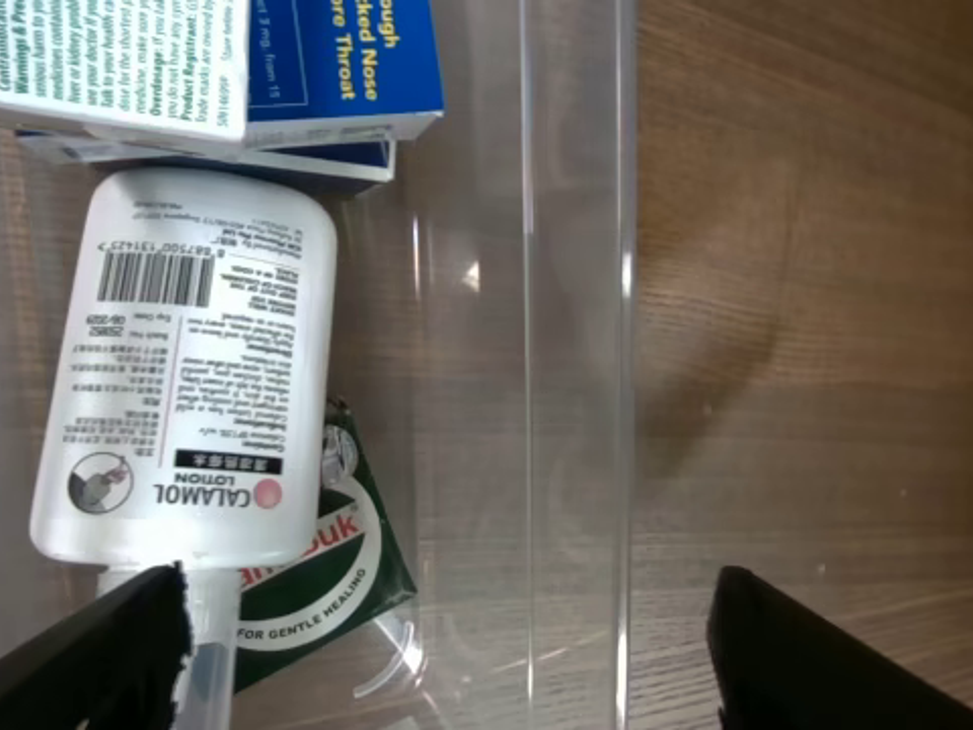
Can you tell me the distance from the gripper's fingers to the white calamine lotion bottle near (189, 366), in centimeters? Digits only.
8.8

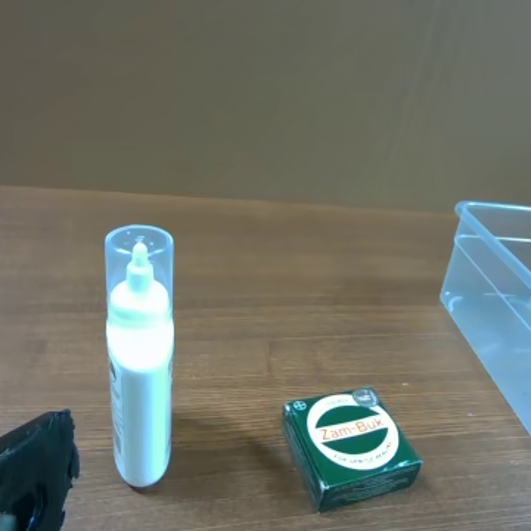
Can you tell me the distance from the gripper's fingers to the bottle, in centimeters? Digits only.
13.9

